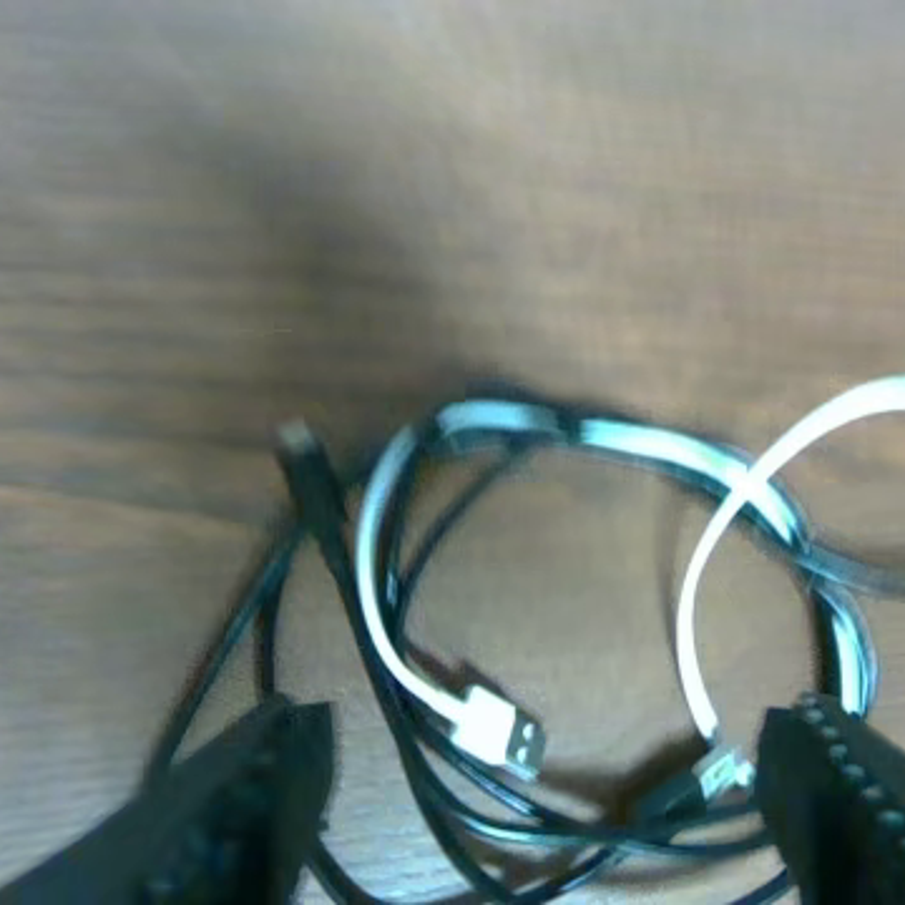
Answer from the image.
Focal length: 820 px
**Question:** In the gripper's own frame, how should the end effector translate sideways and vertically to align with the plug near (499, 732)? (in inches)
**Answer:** Left: 0.5 in; down: 3.3 in

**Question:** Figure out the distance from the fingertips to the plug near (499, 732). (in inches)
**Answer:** 4.8 in

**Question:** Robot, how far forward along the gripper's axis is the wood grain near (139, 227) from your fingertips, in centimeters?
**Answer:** 15.2 cm

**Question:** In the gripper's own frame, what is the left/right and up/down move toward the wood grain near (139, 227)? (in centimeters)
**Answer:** Left: 11.1 cm; up: 3.1 cm

